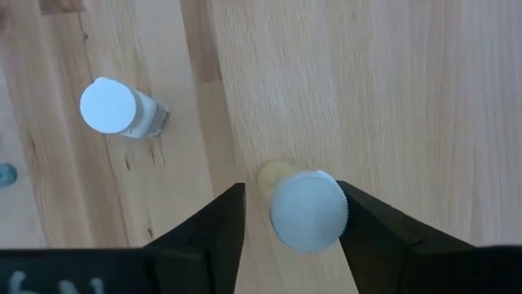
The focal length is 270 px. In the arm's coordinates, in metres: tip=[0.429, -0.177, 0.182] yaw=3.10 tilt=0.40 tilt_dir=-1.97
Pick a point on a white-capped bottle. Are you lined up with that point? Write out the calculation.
White-capped bottle: at (307, 210)
Spot straight below the gripper: (290, 194)
Gap right in the image: about -0.001 m
Gap up in the image: about -0.001 m
Image right, in the arm's axes = (cos(yaw), sin(yaw)) = (cos(3.10), sin(3.10)) = (-0.999, 0.042)
Image up, in the arm's axes = (-sin(yaw), cos(yaw)) = (-0.042, -0.999)
Move = gap right * image right + gap up * image up = -0.001 * (-0.999, 0.042) + (-0.001) * (-0.042, -0.999) = (0.001, 0.001) m
Target = tip + move = (0.429, -0.177) + (0.001, 0.001) = (0.430, -0.176) m
Distance to move = sqrt(0.001^2 + 0.001^2) = 0.001 m
Lined up (within 0.02 m)? 0.001 < 0.02, so yes
